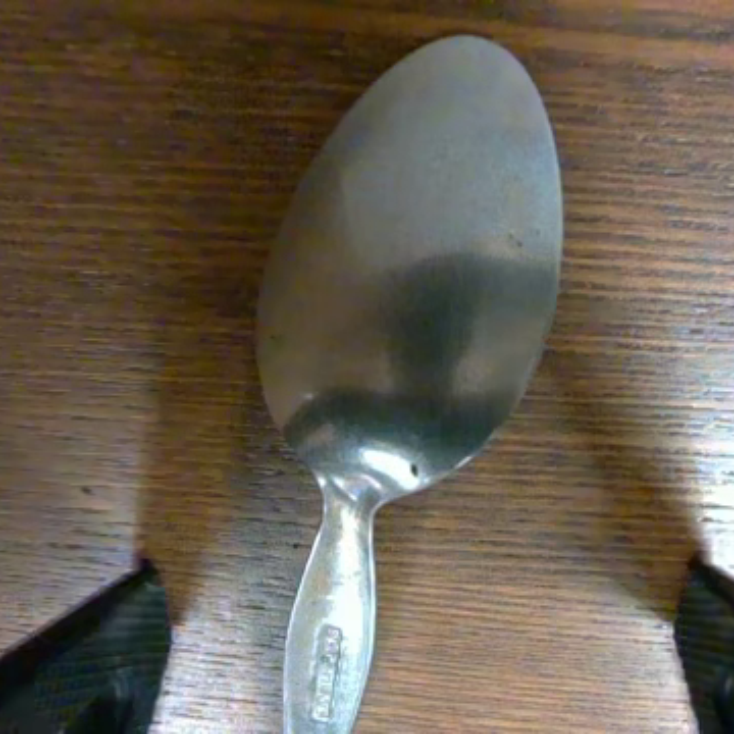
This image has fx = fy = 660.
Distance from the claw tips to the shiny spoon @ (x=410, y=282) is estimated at 52 millimetres.
